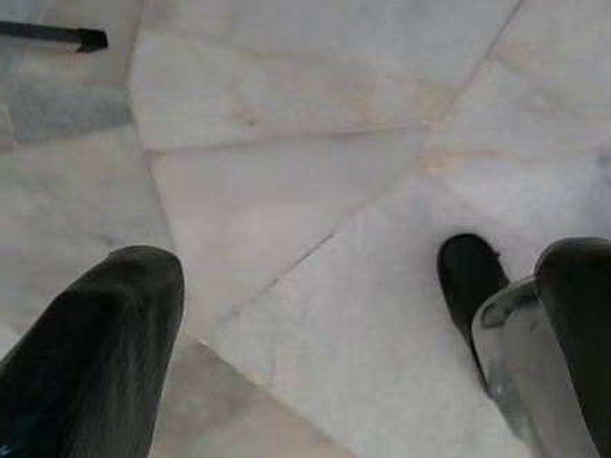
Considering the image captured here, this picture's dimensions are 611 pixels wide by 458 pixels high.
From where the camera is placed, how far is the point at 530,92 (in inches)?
23.92

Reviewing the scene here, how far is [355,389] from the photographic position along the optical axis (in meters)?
0.655

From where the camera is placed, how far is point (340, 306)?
25.78 inches

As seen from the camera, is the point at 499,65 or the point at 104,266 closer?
the point at 104,266

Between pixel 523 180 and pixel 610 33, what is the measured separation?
18.0cm

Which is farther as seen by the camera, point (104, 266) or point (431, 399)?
point (431, 399)

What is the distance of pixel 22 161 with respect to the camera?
28.83 inches

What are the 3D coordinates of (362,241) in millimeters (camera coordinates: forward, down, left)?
(647, 14, -66)

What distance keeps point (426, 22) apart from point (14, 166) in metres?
0.543

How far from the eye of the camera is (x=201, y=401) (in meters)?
0.695

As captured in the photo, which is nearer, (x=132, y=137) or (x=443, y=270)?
(x=443, y=270)

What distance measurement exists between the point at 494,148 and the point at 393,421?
0.331 m

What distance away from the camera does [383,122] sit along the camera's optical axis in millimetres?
637

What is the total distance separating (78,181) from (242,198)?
217 millimetres

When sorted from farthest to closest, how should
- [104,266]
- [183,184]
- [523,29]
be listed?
[183,184] → [523,29] → [104,266]

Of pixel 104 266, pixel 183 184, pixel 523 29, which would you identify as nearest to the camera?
pixel 104 266

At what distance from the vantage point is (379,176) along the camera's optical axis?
641 millimetres

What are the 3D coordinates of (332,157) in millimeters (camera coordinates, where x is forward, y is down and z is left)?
(650, -83, -31)

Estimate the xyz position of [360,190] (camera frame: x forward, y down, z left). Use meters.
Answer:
(0.646, -0.044, -0.063)

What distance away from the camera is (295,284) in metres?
0.665

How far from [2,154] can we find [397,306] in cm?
53.9

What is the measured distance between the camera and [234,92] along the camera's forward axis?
671 millimetres

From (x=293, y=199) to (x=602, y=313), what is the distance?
58.6 cm
